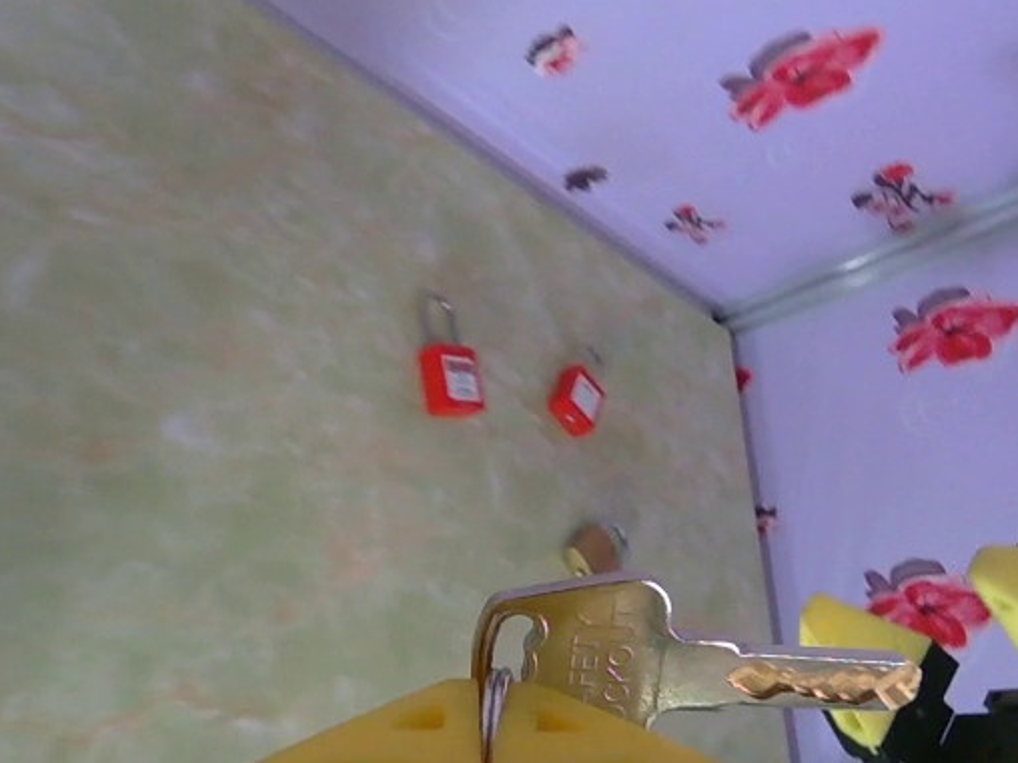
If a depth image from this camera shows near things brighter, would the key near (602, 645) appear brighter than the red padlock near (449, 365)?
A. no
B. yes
B

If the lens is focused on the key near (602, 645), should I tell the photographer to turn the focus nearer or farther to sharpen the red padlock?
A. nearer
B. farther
B

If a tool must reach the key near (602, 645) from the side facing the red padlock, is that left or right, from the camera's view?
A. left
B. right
A

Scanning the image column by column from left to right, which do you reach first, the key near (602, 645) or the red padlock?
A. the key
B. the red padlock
B

